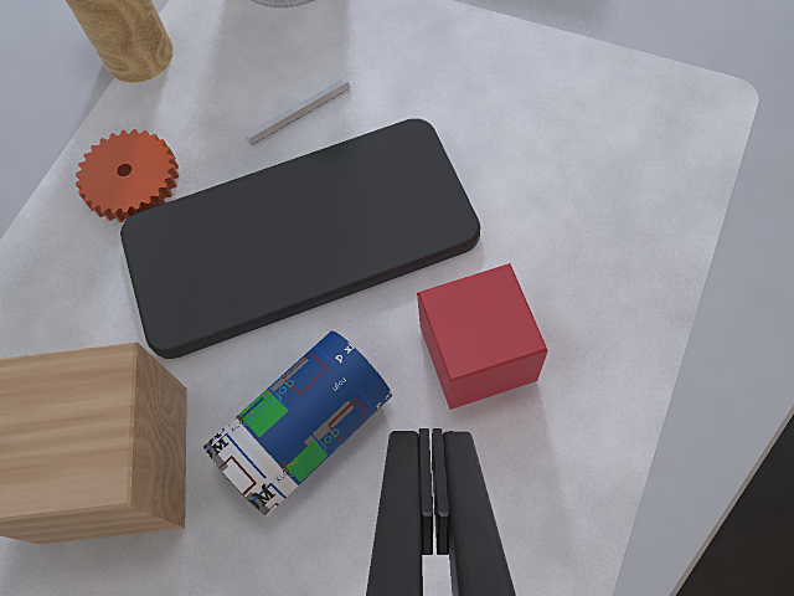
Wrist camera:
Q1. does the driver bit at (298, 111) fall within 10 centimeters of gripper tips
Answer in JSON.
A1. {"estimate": false}

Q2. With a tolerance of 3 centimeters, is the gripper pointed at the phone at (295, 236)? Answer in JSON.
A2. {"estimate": false}

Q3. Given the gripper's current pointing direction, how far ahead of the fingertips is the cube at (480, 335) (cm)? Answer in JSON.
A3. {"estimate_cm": 9.5}

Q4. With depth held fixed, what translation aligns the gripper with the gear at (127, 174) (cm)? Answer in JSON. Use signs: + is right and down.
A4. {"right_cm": -13.2, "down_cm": -3.9}

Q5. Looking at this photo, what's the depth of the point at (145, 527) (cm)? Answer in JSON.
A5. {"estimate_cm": 26.1}

